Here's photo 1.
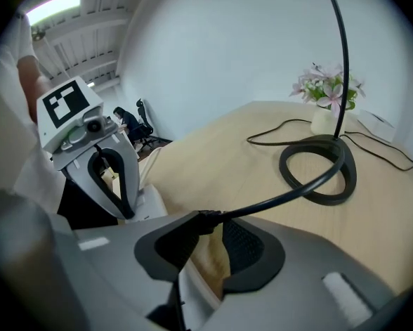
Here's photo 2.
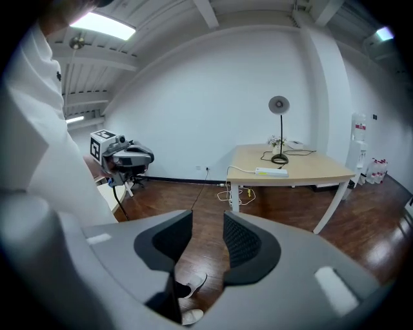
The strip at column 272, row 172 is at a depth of 0.539 metres.
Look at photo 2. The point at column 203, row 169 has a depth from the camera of 1.863 metres.
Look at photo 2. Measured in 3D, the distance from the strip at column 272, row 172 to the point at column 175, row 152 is 1.765 metres.
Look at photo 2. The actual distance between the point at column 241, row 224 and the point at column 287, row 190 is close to 1.808 metres.
